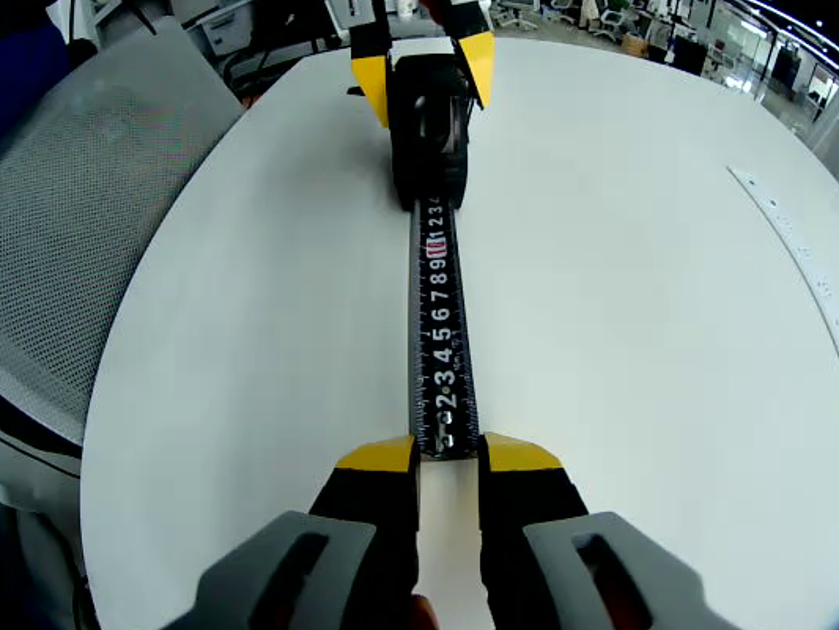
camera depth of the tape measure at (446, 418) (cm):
11.4
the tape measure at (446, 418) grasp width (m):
0.023
